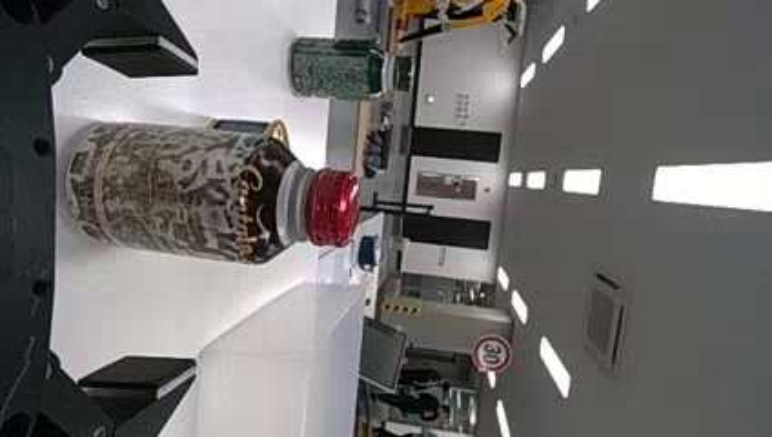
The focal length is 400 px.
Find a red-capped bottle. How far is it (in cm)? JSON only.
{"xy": [181, 193], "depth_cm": 16.9}
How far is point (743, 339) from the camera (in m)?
2.173
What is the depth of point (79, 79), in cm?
19.4
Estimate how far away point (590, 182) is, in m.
4.740
